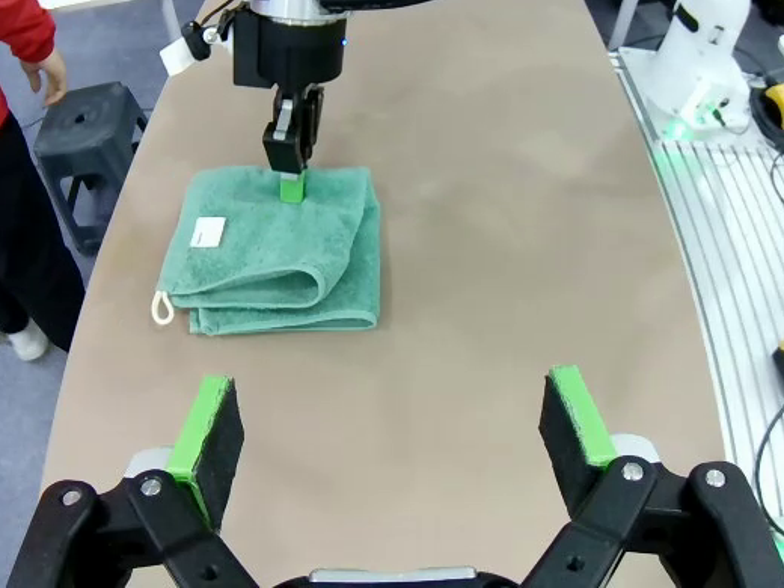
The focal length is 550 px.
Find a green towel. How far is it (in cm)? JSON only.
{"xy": [293, 264], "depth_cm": 46.8}
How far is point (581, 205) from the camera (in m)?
0.552
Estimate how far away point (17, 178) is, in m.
0.774
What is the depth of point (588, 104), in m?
0.642
